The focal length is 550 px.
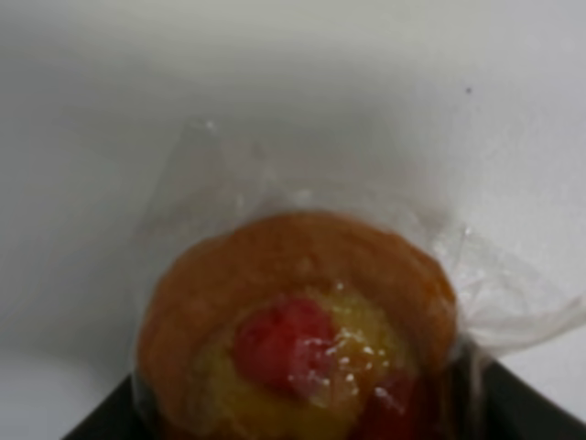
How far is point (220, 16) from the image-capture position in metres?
0.082

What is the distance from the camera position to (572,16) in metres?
0.087

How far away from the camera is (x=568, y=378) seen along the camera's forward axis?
103 mm

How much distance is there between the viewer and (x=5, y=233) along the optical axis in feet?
0.285
